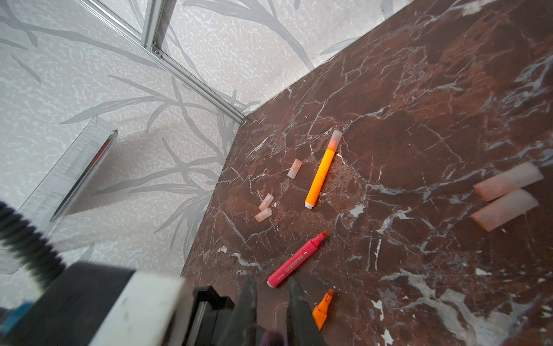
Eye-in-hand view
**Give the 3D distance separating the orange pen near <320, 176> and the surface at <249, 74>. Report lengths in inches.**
19.3 inches.

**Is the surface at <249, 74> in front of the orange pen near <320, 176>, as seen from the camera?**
No.

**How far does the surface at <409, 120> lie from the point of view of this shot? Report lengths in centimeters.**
25.7 centimeters.

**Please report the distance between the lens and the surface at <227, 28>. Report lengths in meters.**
0.541 meters.

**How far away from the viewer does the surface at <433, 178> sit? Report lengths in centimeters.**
20.8 centimeters.

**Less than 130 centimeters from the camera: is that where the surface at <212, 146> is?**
Yes.

